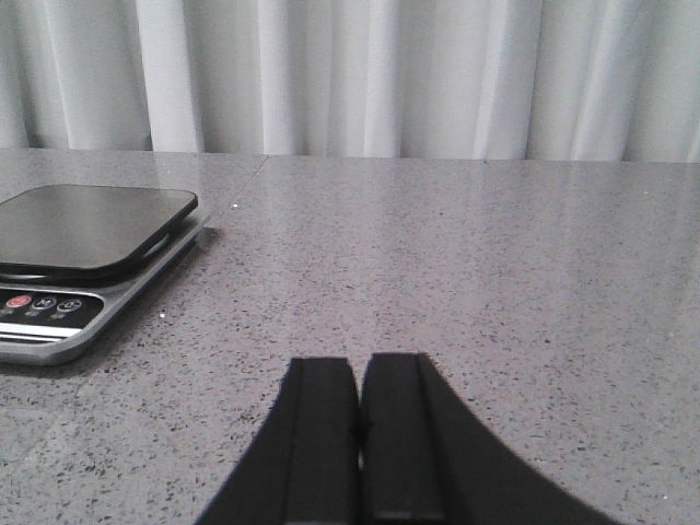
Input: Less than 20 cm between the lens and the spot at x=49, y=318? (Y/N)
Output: N
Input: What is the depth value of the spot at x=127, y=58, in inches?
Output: Maybe 27.4 in.
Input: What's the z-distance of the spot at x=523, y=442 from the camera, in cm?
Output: Around 23.3 cm.
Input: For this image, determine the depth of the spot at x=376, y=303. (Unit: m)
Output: The camera is 0.341 m from the spot at x=376, y=303.
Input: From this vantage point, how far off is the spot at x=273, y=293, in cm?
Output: Its depth is about 35.2 cm.
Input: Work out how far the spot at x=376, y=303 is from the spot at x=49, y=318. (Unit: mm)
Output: It comes to 182 mm.
